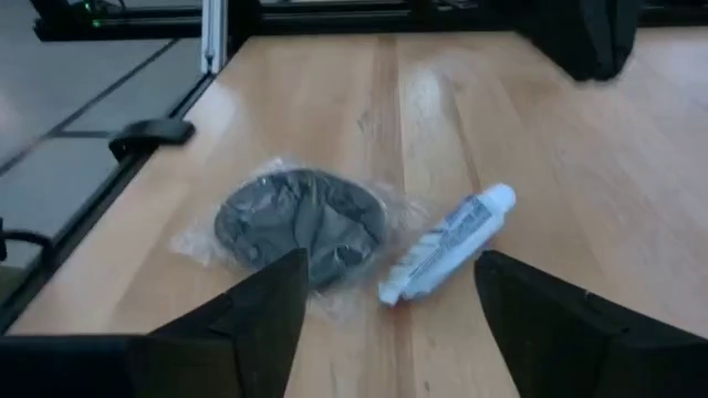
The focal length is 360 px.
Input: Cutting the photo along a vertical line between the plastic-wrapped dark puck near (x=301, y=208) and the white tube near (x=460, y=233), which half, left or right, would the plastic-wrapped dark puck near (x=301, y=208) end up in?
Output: Left
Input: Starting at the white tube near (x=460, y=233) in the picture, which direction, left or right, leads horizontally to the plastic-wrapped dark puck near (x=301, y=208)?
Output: Left
